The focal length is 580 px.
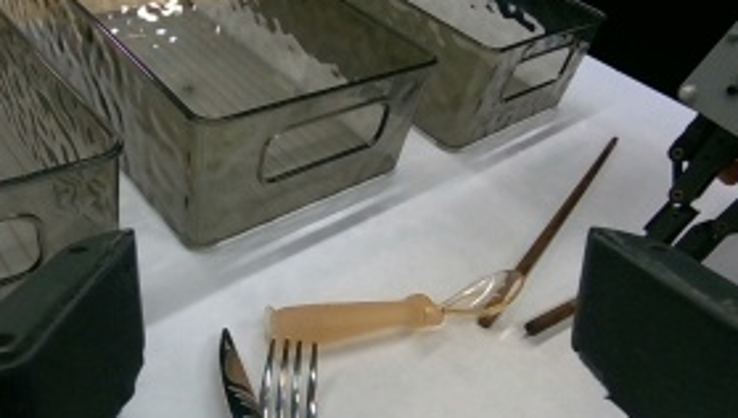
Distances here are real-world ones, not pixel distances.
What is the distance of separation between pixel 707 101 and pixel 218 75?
0.29 metres

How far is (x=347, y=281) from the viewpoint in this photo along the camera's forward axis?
284 millimetres

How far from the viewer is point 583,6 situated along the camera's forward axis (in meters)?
0.46

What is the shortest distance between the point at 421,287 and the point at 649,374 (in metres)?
0.21

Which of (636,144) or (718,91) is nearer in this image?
(718,91)

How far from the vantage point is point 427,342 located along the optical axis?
0.27 m

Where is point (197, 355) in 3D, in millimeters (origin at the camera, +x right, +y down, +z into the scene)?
(-71, 61, 230)

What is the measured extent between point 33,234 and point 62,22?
0.12 meters

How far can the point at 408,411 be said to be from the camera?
0.24m

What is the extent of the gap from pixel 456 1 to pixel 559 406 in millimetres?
381

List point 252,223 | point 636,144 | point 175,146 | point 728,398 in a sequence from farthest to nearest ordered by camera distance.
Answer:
point 636,144 > point 252,223 > point 175,146 > point 728,398

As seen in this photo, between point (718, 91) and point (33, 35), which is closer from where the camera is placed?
point (718, 91)

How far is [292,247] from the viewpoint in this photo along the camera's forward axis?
29.2 centimetres

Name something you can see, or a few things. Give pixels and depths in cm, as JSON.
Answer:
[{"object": "pale handle", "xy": [355, 321], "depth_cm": 25.6}, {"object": "fork", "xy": [289, 411], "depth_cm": 22.2}]

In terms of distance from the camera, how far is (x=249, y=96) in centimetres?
38.4

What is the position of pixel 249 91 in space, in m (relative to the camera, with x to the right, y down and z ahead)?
(-0.082, -0.081, 0.390)

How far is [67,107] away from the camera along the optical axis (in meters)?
0.23

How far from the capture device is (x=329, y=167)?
0.31 metres
